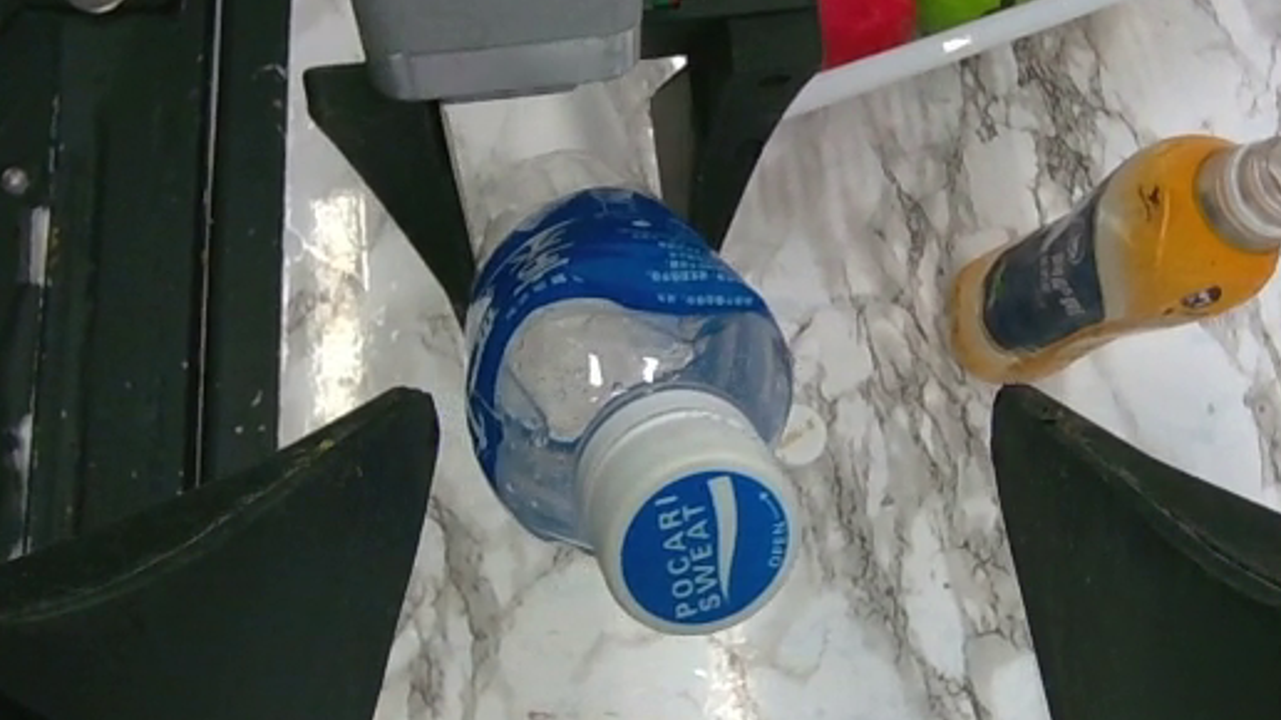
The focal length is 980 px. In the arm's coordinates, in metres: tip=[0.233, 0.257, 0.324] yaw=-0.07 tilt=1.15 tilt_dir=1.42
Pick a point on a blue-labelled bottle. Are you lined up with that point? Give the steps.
Blue-labelled bottle: at (629, 378)
Spot straight below the gripper: (709, 412)
Error right in the picture: about -0.011 m
Error up in the picture: about 0.008 m
Picture right, in the arm's axes = (cos(yaw), sin(yaw)) = (cos(-0.07), sin(-0.07)) = (0.998, -0.070)
Picture up, in the arm's axes = (-sin(yaw), cos(yaw)) = (0.070, 0.998)
Move = error right * picture right + error up * picture up = -0.011 * (0.998, -0.070) + 0.008 * (0.070, 0.998) = (-0.010, 0.009) m
Goal = tip + move = (0.233, 0.257) + (-0.010, 0.009) = (0.223, 0.266) m
Distance to move = sqrt((-0.010)^2 + 0.009^2) = 0.013 m
Lined up (within 0.02 m)? 0.013 < 0.02, so yes
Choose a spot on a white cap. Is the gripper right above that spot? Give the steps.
White cap: at (688, 515)
Spot straight below the gripper: (709, 412)
Error right in the picture: about -0.004 m
Error up in the picture: about -0.015 m
Picture right, in the arm's axes = (cos(yaw), sin(yaw)) = (cos(-0.07), sin(-0.07)) = (0.998, -0.070)
Picture up, in the arm's axes = (-sin(yaw), cos(yaw)) = (0.070, 0.998)
Move = error right * picture right + error up * picture up = -0.004 * (0.998, -0.070) + (-0.015) * (0.070, 0.998) = (-0.005, -0.015) m
Goal = tip + move = (0.233, 0.257) + (-0.005, -0.015) = (0.228, 0.242) m
Distance to move = sqrt((-0.005)^2 + (-0.015)^2) = 0.016 m
Lined up (within 0.02 m)? 0.016 < 0.02, so yes
